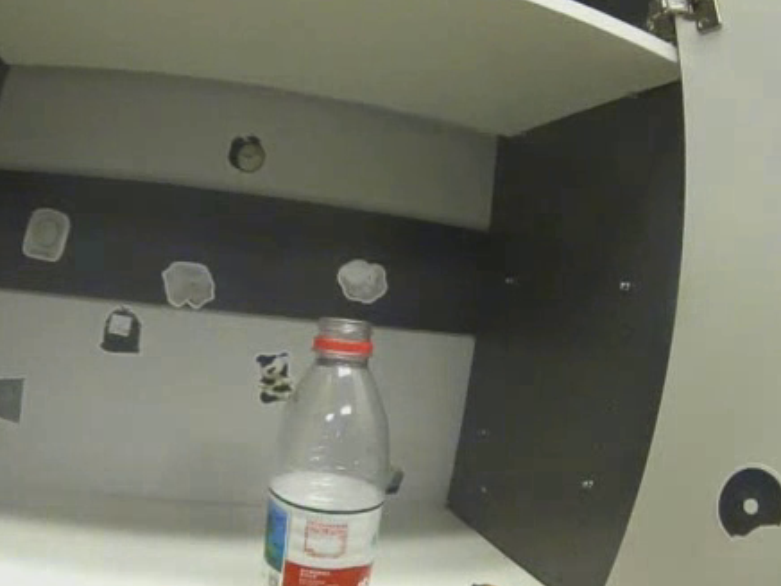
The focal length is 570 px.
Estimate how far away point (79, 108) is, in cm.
45.4
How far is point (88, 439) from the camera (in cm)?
48.8
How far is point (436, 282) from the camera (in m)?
0.550
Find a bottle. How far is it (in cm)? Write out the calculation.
Position in the image: (328, 486)
Edge pixels: (271, 484), (383, 498)
Size in the image = sqrt((383 - 271)^2 + (498 - 484)^2) = 113 px
Physical size ≈ 5.6 cm
Distance = focal length * physical size / size in the image = 570 * 5.6 / 113 = 28.2 cm
